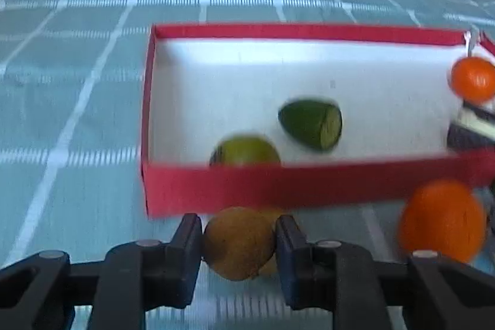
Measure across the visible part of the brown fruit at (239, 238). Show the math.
Real size ≈ 2.4 cm
Opposite edges: (239, 207), (239, 280)
Size in pixels = 280 - 207 = 73 px
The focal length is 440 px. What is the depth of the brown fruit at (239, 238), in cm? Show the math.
Distance = focal length · real size / size in pixels = 440 · 2.4 / 73 = 14.5 cm
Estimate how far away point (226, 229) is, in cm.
13.6
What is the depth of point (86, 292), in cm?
9.0
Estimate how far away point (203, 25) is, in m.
0.353
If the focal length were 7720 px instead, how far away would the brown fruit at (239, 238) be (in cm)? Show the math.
Distance = focal length · real size / size in pixels = 7720 · 2.4 / 73 = 253.8 cm
